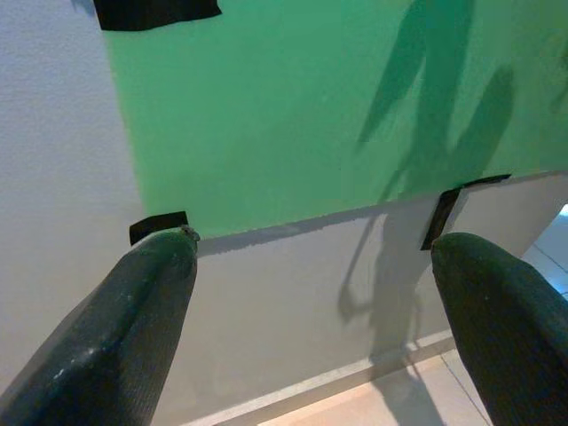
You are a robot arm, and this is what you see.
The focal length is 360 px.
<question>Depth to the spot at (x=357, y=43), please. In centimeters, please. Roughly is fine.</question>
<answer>25 cm</answer>
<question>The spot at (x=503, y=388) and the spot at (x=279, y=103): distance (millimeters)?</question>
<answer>221 mm</answer>
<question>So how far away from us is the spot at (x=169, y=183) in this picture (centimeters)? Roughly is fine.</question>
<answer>27 cm</answer>
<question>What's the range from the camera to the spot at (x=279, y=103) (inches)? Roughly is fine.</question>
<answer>10 in</answer>
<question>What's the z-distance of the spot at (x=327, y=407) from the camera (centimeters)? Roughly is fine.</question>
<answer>78 cm</answer>
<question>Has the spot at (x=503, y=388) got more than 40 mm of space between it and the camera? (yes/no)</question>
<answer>Yes</answer>
